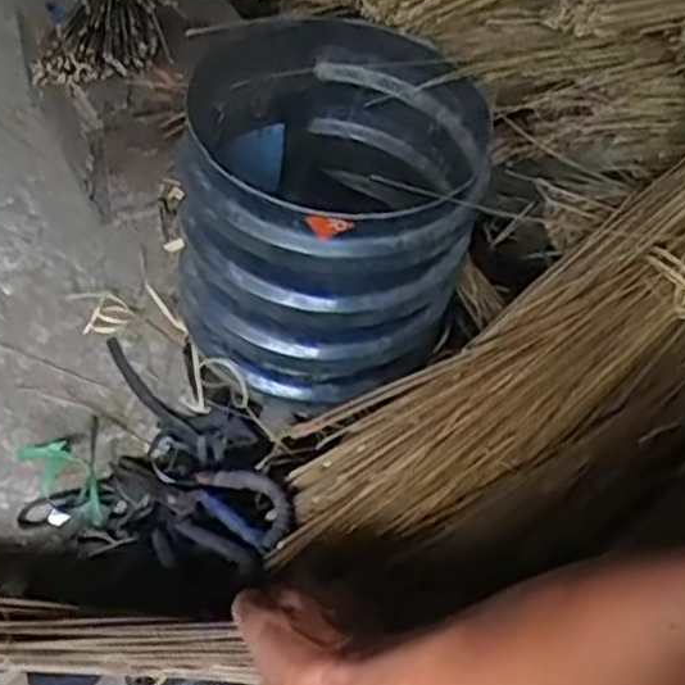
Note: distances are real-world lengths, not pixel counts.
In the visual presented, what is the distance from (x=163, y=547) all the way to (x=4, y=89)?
658 mm

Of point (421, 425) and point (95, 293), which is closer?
point (421, 425)

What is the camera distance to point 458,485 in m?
0.698

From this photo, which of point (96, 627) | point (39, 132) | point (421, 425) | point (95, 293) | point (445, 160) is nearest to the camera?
point (96, 627)

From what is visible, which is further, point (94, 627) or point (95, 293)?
point (95, 293)

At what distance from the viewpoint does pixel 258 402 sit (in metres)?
0.811

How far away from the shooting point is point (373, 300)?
0.699 m

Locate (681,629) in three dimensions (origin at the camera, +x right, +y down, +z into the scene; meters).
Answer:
(0.140, 0.118, 0.368)

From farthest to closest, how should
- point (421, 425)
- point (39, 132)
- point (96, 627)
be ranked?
point (39, 132) > point (421, 425) > point (96, 627)

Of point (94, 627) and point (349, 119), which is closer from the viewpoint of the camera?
point (94, 627)

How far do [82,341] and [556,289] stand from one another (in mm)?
462

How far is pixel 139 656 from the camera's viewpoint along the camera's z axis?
60.0cm

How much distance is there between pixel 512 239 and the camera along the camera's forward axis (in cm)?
103.4

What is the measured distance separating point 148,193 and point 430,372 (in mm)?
403

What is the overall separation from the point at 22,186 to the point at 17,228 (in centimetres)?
6.4

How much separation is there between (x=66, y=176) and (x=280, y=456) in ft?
1.462

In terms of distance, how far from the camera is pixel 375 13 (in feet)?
2.457

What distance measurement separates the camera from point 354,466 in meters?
0.717

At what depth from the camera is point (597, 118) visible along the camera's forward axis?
799 millimetres

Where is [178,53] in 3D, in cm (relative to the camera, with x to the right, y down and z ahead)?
(-16.1, -28.5, 84.2)

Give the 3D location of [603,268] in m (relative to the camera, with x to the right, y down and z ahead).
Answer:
(0.221, -0.063, 0.744)

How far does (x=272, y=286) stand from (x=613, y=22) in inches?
14.37

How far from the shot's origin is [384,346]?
29.75 inches
